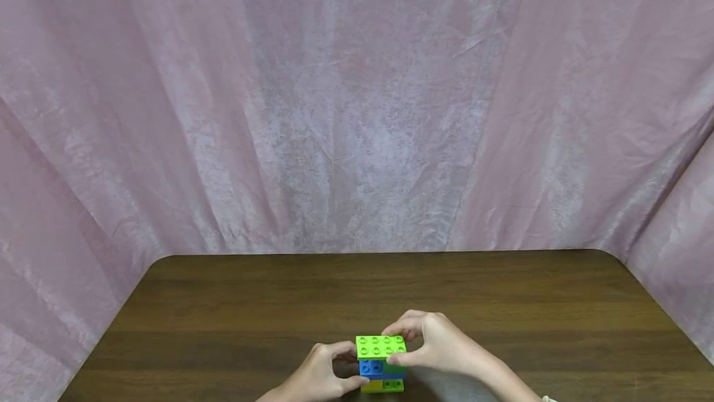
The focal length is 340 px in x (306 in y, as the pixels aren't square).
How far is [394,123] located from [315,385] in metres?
0.425

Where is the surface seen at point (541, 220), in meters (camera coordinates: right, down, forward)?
(0.367, 0.044, 0.689)

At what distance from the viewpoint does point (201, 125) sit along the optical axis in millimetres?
560

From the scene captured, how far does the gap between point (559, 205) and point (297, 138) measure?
49.9 cm

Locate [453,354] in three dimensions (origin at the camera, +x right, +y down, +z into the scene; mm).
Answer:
(106, 186, 371)

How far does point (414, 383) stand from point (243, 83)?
552 mm

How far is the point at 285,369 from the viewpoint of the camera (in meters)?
0.536

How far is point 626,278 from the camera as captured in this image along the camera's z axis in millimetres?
681

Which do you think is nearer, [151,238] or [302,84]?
[302,84]

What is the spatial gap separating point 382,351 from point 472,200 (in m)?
0.365

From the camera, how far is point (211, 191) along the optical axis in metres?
0.650

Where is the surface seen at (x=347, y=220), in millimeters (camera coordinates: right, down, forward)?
(-21, 43, 694)

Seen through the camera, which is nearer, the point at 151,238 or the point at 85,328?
the point at 85,328

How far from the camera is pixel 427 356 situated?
390 millimetres

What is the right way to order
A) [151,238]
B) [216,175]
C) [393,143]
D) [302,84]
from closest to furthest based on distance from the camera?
[302,84] < [393,143] < [216,175] < [151,238]

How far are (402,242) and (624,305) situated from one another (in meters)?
0.420

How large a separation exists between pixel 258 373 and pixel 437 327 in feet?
1.044

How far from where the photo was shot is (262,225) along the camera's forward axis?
28.06 inches

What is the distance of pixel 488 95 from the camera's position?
1.672 ft

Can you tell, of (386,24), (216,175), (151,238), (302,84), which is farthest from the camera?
(151,238)

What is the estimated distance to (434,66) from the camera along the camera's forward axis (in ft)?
1.589

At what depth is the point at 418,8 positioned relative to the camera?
435 millimetres

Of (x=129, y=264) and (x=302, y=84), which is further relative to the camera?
(x=129, y=264)
